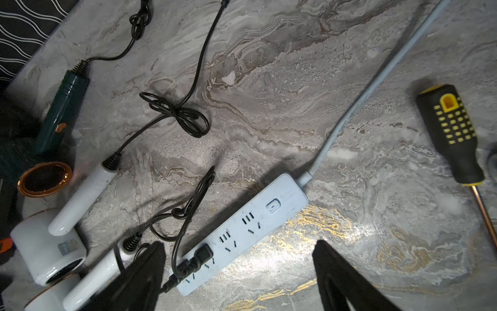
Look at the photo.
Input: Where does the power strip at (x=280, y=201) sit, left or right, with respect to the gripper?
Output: I'd say right.
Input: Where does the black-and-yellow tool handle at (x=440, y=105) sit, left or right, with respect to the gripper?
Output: I'd say right.
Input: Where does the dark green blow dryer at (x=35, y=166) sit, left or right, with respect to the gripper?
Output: I'd say left.
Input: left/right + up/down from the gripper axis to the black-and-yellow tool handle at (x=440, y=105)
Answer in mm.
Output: Shift 187 mm right and 52 mm up.
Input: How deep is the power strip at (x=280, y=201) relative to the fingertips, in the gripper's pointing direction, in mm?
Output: About 102 mm along the axis.
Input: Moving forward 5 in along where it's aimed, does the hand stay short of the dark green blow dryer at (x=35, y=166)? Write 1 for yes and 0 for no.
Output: 1
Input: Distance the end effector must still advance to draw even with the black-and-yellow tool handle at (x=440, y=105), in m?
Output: Looks like 0.104 m.
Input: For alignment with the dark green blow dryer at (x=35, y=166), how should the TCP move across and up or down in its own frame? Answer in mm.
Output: It's 377 mm left and 76 mm down in the gripper's frame.
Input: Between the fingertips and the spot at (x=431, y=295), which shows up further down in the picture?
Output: The spot at (x=431, y=295) is further down in the picture.
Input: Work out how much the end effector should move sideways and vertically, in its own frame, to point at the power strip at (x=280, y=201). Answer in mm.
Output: To line the gripper up with the power strip at (x=280, y=201) in its own frame, it should move 47 mm right and 56 mm down.
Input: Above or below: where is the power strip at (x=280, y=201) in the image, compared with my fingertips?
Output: The power strip at (x=280, y=201) appears above the fingertips in the image.
